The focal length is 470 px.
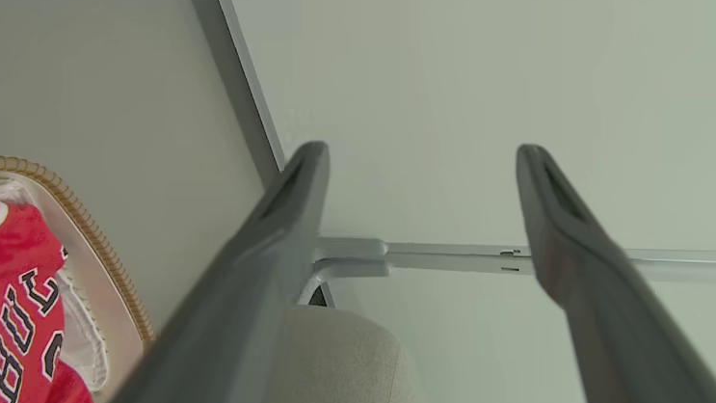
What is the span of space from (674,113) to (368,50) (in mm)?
452

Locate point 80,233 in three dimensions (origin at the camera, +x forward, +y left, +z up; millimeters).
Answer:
(416, 226, -25)

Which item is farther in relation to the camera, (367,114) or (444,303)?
(444,303)

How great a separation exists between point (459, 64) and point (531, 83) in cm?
10.9

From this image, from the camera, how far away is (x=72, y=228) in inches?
16.17

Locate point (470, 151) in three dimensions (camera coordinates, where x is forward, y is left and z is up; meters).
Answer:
(0.759, -0.187, 0.081)

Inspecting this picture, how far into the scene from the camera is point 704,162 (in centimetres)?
65.6

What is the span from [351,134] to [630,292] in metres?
0.742

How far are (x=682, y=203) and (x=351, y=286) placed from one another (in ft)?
2.223

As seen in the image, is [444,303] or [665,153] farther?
[444,303]

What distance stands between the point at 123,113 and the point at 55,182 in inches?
10.73

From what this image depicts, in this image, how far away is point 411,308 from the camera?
1.084 metres

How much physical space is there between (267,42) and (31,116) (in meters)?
0.325

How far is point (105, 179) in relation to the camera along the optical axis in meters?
0.609

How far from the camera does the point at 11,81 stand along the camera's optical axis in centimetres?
48.8

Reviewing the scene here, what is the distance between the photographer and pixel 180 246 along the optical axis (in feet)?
2.454

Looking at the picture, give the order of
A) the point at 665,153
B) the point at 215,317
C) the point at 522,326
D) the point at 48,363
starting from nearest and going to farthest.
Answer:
1. the point at 215,317
2. the point at 48,363
3. the point at 665,153
4. the point at 522,326

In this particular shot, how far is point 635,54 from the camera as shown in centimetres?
57.8

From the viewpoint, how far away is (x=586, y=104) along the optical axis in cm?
64.9

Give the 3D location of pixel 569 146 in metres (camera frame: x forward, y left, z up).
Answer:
(0.704, -0.332, 0.085)

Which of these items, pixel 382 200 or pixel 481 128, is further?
pixel 382 200

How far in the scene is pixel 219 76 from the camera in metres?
0.804

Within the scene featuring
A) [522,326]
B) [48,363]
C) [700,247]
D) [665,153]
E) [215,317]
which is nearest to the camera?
[215,317]
